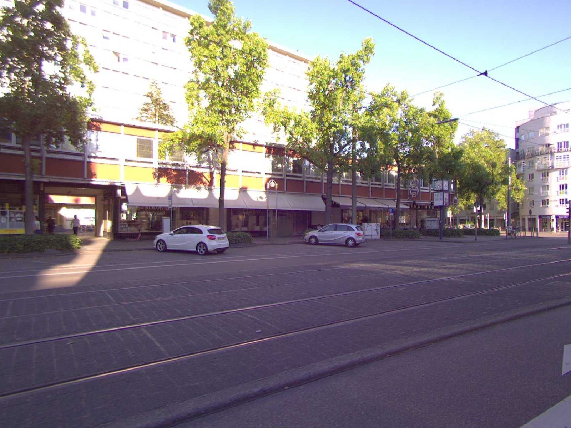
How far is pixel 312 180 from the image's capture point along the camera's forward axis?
111ft

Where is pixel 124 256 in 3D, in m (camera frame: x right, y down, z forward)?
(-7.14, 1.82, 15.60)

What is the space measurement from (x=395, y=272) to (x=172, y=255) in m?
10.9

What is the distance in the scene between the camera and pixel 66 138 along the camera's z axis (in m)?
18.5

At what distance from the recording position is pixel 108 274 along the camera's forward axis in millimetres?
10099

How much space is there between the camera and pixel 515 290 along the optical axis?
7.13 m

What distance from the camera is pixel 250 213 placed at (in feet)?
108

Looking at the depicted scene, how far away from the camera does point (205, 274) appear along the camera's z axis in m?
9.19

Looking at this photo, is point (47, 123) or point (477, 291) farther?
point (47, 123)

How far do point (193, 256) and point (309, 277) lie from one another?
8.12 meters

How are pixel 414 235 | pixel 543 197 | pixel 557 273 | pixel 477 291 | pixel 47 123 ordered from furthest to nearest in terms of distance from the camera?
pixel 543 197 → pixel 414 235 → pixel 47 123 → pixel 557 273 → pixel 477 291

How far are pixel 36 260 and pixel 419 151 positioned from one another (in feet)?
96.3

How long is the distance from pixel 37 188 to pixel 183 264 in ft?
53.6

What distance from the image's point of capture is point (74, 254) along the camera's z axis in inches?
632

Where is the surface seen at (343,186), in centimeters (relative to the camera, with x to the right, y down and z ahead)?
(597, -276, 3618)

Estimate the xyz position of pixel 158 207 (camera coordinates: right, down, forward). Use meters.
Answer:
(-9.88, -0.52, 27.35)

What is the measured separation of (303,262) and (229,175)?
711 inches

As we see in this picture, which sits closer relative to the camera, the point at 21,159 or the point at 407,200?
the point at 21,159

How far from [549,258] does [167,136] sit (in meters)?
20.3

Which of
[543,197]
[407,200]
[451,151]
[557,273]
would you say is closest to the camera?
[557,273]

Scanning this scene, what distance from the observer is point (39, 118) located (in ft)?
63.9

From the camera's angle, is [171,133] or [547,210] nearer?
[171,133]

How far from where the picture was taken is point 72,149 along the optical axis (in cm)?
2238
